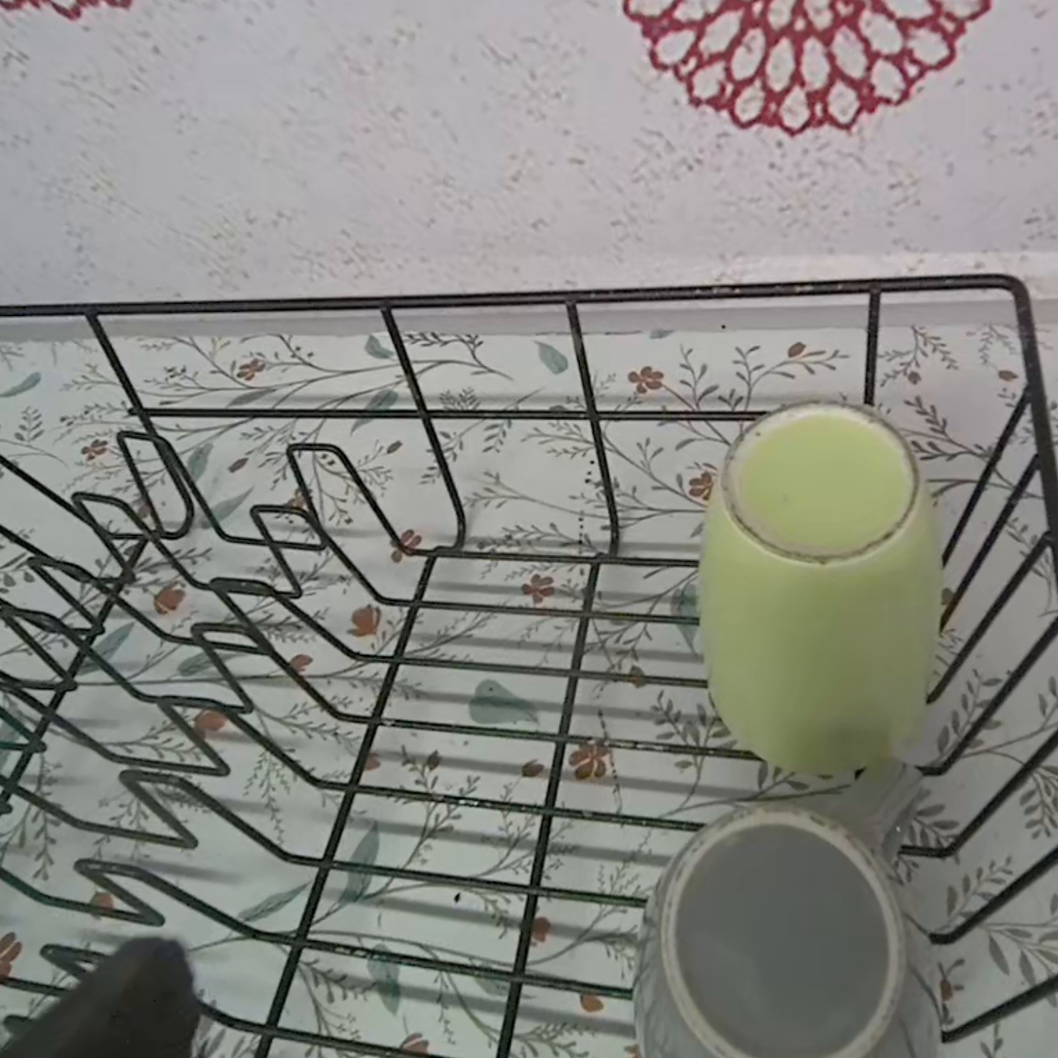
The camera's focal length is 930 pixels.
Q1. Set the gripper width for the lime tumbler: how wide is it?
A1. Just about 71 mm.

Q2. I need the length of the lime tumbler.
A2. Somewhere around 118 mm.

